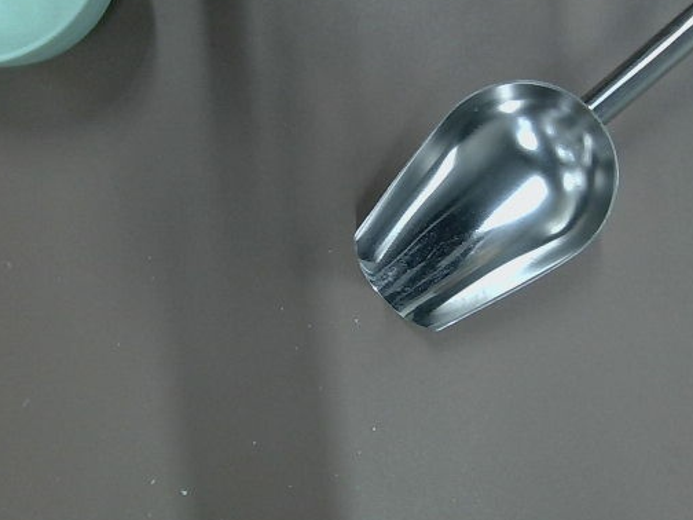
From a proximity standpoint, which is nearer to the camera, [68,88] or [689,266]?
[689,266]

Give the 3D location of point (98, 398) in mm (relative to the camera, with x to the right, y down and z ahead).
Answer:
(-145, 81, 383)

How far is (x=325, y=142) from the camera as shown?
368mm

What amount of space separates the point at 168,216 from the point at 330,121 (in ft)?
0.360

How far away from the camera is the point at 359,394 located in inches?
14.53

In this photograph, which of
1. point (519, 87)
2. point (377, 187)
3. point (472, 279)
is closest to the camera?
point (519, 87)

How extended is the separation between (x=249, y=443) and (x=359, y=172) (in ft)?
0.558

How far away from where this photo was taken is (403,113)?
36.3 centimetres

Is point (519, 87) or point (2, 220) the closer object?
point (519, 87)

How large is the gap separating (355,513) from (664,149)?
0.274m

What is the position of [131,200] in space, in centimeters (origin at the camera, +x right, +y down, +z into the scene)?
(-12.5, -3.5, 38.0)

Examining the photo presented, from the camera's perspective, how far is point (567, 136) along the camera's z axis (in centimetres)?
32.2

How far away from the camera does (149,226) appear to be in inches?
14.92

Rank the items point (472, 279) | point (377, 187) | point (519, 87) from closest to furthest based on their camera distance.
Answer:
point (519, 87) → point (472, 279) → point (377, 187)

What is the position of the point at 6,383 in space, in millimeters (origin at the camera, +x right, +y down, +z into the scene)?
(-200, 72, 387)

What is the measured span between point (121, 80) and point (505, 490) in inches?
12.81

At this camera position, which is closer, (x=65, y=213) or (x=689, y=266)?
(x=689, y=266)

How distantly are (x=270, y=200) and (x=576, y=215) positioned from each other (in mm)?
171

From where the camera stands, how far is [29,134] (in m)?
0.385

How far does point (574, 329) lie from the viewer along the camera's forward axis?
356mm

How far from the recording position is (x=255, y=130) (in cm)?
37.2

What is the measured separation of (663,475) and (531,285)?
5.17 inches

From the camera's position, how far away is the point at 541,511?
36.0 cm
